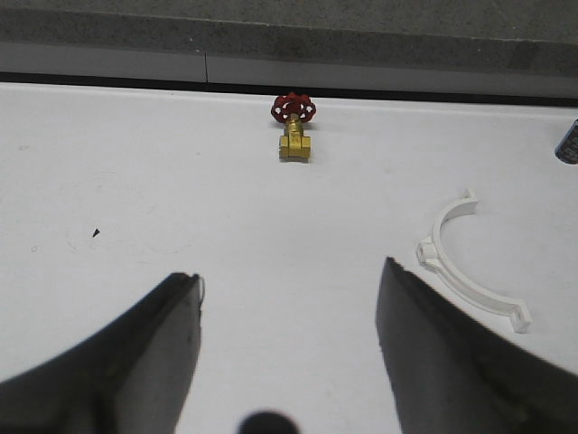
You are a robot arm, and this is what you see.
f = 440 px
In camera coordinates, the spot at pixel (x=107, y=19) has a depth of 491 mm.
The depth of the spot at pixel (x=112, y=325) is 87 mm.
The distance from the spot at pixel (x=209, y=77) to the spot at pixel (x=107, y=19) is 130 mm.
The camera sees the spot at pixel (x=281, y=337) at a depth of 355 mm.
